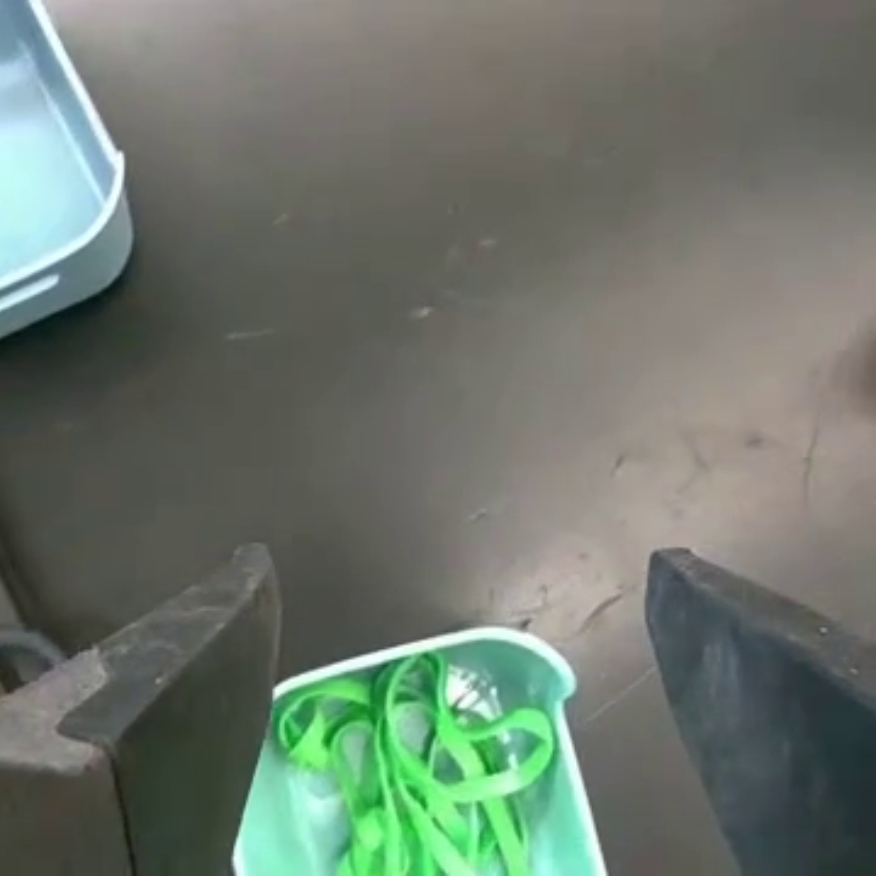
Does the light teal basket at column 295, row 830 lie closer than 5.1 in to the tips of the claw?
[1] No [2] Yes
1
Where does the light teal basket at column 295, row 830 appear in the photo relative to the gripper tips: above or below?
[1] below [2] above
1
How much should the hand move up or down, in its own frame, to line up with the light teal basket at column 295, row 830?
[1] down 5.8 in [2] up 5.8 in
1
